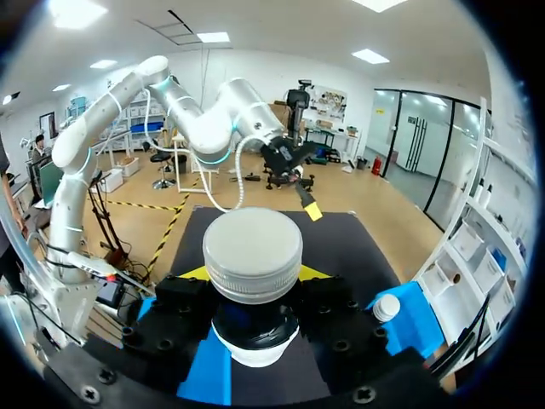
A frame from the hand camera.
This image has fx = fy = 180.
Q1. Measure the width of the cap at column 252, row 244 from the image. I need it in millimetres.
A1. 42 millimetres

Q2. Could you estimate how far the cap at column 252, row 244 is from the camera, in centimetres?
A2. 7.2 centimetres

